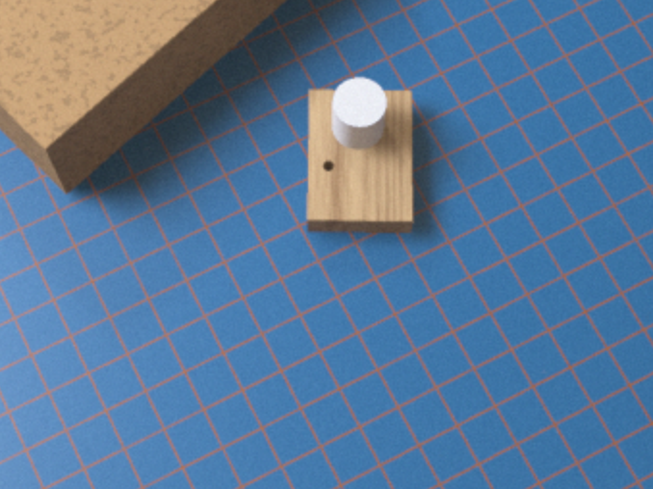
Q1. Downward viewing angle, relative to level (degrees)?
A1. 70

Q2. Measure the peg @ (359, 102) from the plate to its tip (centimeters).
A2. 3

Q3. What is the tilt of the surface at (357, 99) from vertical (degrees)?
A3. 90

